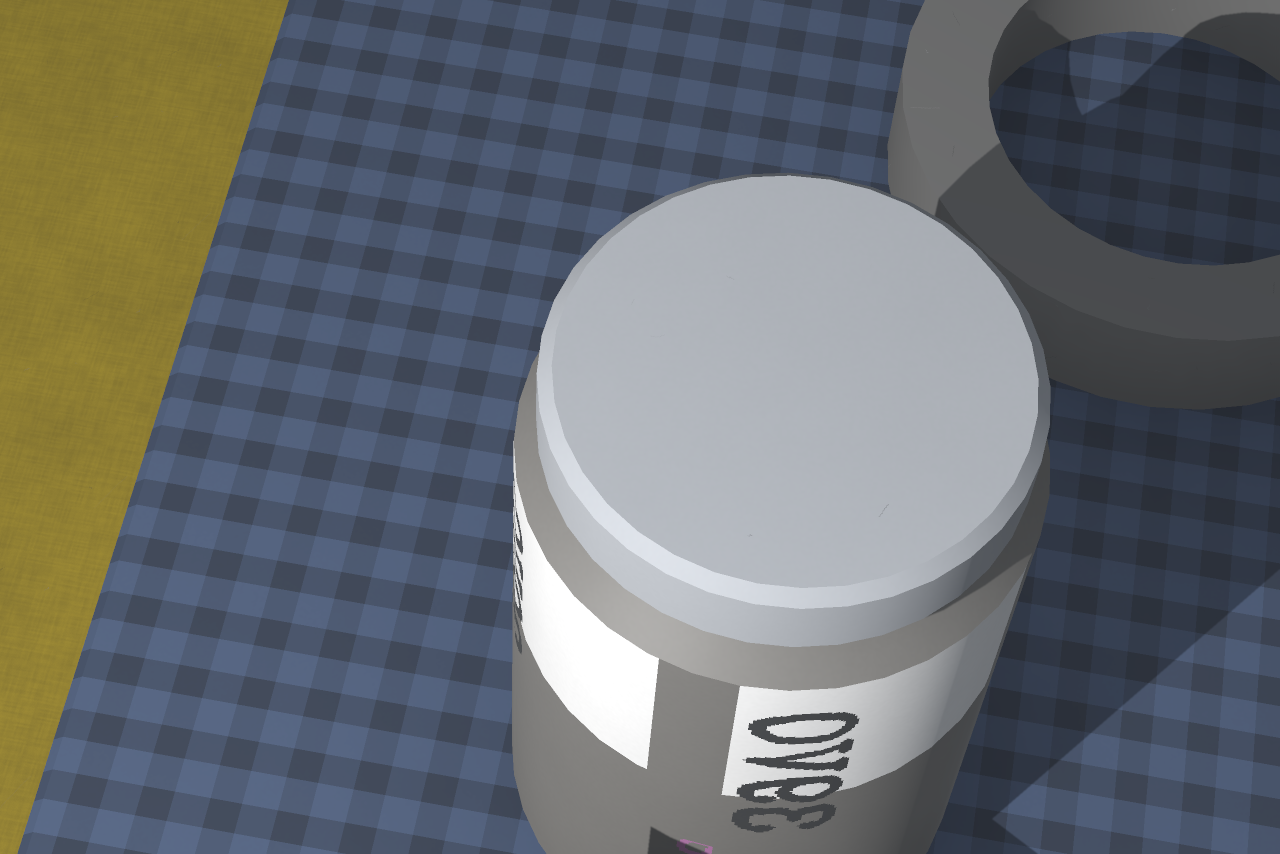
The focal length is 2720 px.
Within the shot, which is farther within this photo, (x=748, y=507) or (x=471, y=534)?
(x=471, y=534)

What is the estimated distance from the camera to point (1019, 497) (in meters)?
0.364

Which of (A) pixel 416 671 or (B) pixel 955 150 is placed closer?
(A) pixel 416 671

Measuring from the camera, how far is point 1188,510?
50.8 centimetres

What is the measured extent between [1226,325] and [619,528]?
0.604 ft

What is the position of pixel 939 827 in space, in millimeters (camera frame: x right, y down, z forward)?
(52, 70, 473)

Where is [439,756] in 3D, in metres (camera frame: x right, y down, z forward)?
(-0.035, 0.058, 0.476)

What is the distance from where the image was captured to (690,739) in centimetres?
38.6

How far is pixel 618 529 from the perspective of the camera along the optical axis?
0.358 m

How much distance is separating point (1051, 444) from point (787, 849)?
0.423 feet

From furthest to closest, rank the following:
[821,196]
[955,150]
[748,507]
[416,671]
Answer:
[955,150]
[416,671]
[821,196]
[748,507]

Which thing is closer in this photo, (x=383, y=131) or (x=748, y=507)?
(x=748, y=507)

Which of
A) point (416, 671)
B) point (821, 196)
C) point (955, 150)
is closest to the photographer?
point (821, 196)

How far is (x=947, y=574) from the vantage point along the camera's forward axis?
0.359 m

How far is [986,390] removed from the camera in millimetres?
370

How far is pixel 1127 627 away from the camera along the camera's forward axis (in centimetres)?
49.5

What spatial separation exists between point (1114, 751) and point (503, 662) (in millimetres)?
109

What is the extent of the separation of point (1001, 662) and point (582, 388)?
0.150m

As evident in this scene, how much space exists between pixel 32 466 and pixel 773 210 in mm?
1232

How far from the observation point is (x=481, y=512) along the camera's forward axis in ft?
1.646

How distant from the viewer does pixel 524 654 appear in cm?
41.6

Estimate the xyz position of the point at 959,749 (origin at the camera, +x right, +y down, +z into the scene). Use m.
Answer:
(0.050, 0.050, 0.425)
